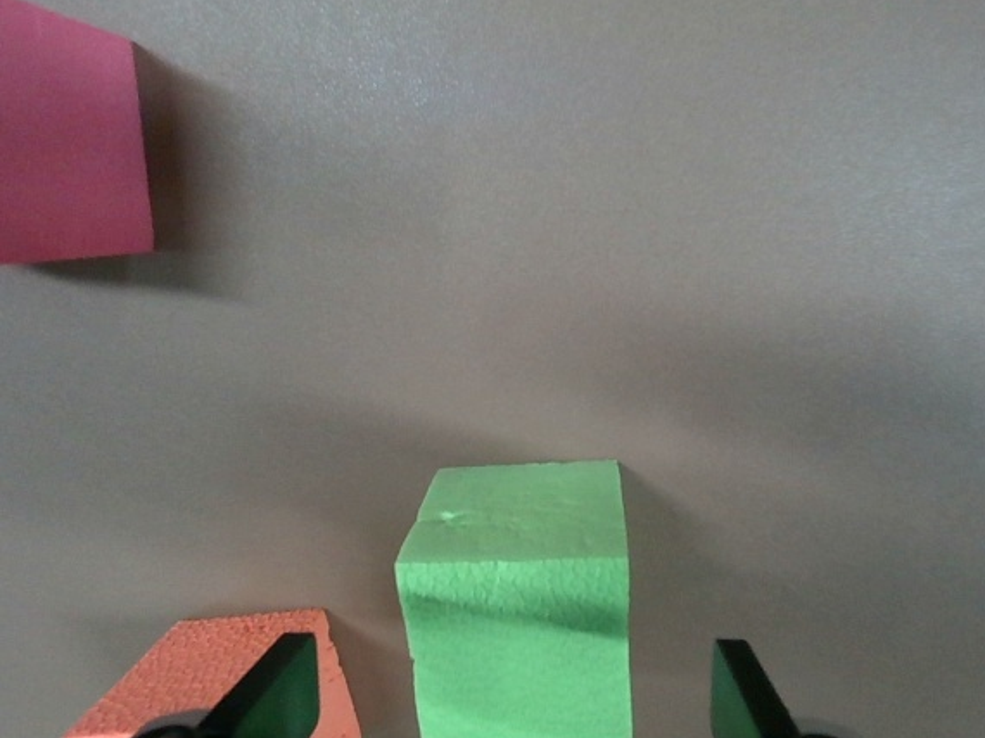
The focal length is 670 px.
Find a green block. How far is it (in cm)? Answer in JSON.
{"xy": [519, 602], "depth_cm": 17.3}
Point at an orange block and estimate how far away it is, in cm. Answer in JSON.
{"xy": [216, 654], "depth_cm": 22.8}
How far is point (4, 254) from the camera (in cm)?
15.5
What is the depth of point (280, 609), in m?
0.248
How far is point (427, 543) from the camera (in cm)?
18.1
